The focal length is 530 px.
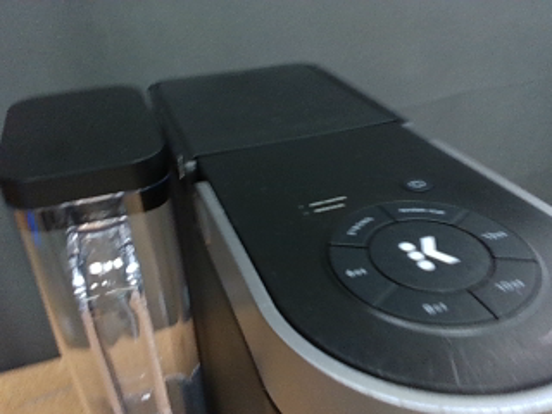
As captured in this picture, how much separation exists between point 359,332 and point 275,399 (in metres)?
0.04

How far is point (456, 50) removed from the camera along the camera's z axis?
0.60 meters

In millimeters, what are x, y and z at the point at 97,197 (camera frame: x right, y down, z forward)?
(-86, -4, 243)

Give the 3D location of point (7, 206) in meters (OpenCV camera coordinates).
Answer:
(-0.125, 0.000, 0.240)

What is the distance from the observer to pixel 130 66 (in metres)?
0.47

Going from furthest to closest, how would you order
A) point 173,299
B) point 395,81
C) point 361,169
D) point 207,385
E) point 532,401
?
point 395,81 > point 207,385 > point 173,299 > point 361,169 > point 532,401

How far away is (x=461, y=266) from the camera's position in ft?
0.54

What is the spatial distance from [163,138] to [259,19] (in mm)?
282

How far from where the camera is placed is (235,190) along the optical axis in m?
0.21

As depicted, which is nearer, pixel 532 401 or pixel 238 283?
pixel 532 401

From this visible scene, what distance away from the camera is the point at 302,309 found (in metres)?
0.15

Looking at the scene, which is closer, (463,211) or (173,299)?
(463,211)

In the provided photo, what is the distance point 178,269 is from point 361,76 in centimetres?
36.0

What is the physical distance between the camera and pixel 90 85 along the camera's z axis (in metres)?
0.46

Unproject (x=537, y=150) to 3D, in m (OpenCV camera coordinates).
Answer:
(0.341, -0.075, 0.718)

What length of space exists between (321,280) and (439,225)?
0.167 ft

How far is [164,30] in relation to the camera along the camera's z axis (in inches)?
18.37

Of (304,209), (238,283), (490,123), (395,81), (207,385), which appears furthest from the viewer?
(490,123)

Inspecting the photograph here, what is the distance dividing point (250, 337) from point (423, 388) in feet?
0.20

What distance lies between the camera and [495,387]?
0.13m

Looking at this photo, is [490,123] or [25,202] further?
[490,123]

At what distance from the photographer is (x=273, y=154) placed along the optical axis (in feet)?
0.80

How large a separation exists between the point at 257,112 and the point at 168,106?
5.3 centimetres
